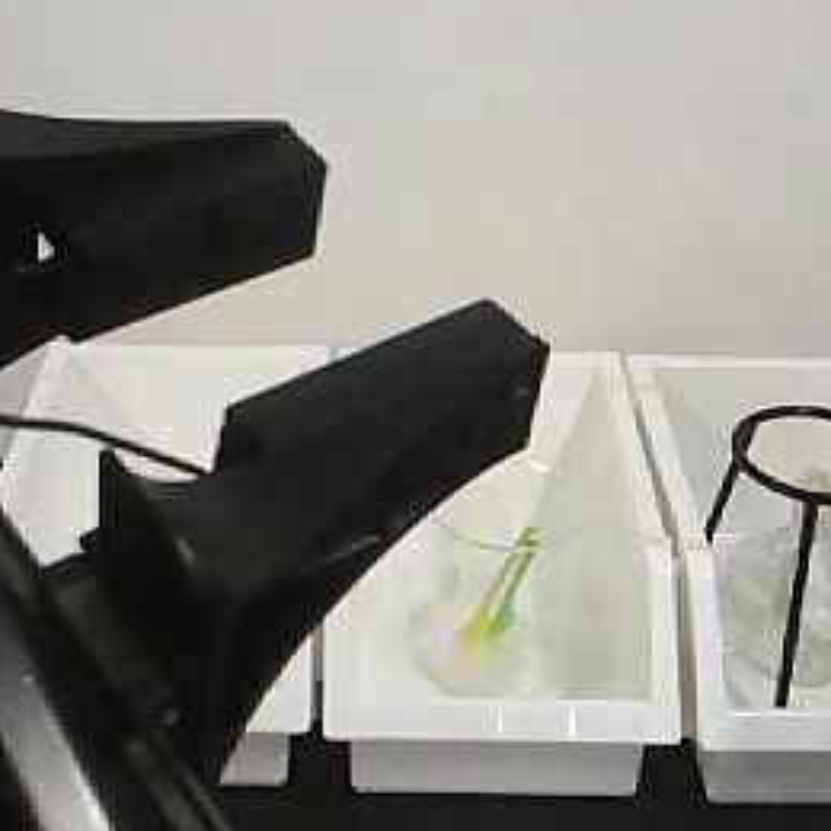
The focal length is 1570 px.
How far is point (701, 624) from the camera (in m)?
0.685
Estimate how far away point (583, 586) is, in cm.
83.4
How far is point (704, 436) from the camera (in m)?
0.859
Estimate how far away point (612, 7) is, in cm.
84.1
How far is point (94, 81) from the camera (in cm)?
86.1
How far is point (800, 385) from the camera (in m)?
0.848
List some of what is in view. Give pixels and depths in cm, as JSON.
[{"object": "glass beaker in middle bin", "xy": [506, 647], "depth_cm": 80.5}, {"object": "black wire tripod stand", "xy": [739, 465], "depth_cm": 86.2}]
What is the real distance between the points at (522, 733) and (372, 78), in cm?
36.3
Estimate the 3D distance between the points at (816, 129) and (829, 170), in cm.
2.7
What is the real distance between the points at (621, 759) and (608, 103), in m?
0.350
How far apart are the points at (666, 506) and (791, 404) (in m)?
0.148
